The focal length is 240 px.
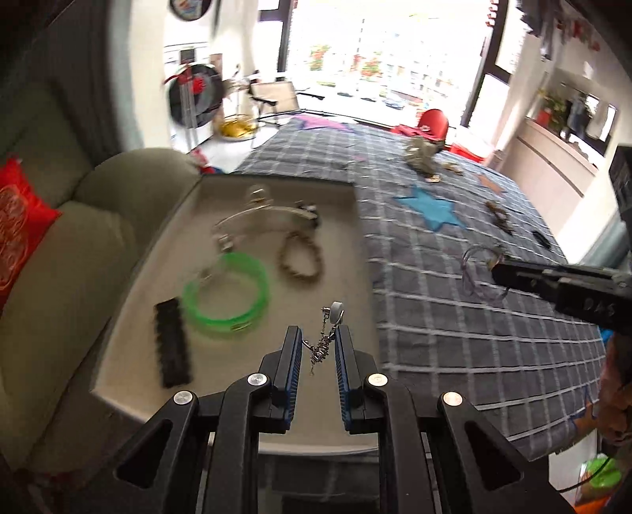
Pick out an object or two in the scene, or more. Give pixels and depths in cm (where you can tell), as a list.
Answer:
- beige tray (270, 342): 18.5 cm
- sofa (67, 245)
- silver chain earring (325, 342)
- black comb (172, 342): 16.5 cm
- green bangle (227, 295)
- clear hair clip (259, 195)

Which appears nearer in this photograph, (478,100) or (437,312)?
(437,312)

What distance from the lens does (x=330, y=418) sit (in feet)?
0.503

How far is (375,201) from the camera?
1.110 feet

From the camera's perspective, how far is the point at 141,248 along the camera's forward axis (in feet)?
1.320

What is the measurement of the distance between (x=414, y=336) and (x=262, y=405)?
175 mm

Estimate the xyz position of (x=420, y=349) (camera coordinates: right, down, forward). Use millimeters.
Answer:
(92, 71, 200)

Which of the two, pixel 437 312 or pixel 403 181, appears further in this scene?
pixel 403 181

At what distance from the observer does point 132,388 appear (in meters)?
0.136

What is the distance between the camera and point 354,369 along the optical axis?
0.086 meters

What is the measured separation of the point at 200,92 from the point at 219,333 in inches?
71.99

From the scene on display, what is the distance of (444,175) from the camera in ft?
1.514

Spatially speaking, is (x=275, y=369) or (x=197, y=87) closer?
(x=275, y=369)

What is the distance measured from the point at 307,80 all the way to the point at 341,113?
0.457 metres

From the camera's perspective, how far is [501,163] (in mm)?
1599

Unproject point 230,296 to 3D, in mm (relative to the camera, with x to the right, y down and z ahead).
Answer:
(-78, 23, 206)

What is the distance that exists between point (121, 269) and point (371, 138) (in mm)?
635

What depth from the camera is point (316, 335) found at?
0.195m
